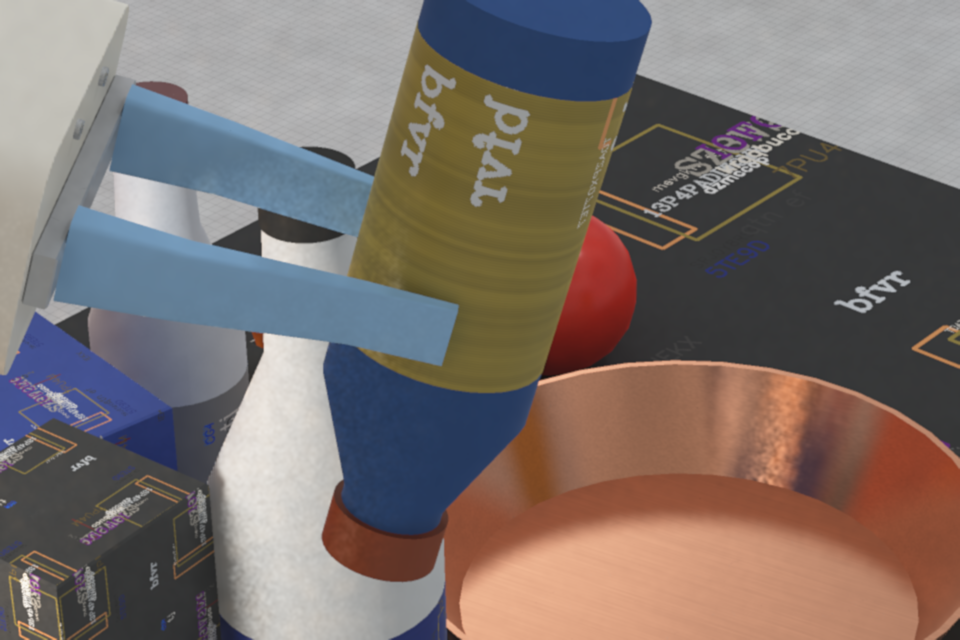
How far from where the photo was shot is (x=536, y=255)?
0.66m

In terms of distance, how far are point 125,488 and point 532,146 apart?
0.28m

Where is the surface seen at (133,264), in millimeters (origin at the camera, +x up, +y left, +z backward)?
(13, 79, -647)

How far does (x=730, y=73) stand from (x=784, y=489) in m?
1.78

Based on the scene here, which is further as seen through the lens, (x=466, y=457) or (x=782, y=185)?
(x=782, y=185)

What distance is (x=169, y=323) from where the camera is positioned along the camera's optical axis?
3.515 ft

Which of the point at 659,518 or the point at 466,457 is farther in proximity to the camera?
the point at 659,518

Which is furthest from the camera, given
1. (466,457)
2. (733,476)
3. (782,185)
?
(782,185)

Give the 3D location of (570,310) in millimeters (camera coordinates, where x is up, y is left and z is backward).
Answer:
(4, -40, -1274)

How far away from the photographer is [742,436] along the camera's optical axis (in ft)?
4.05

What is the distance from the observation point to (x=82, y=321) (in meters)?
1.37

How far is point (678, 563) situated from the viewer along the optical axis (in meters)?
1.18

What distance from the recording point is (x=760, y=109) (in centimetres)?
289.9

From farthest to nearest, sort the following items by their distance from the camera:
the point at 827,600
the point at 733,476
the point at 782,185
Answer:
the point at 782,185, the point at 733,476, the point at 827,600

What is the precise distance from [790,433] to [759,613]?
10.6 centimetres

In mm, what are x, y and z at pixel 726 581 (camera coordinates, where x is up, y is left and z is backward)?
(-107, -101, -1170)

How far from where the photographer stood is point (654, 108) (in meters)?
1.55

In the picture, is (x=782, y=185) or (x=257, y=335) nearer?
(x=257, y=335)

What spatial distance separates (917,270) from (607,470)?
24.3cm

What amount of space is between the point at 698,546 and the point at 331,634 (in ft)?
1.09

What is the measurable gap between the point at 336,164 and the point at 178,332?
0.37 meters

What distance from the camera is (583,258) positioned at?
4.193ft

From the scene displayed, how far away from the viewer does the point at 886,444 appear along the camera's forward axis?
1.20 meters
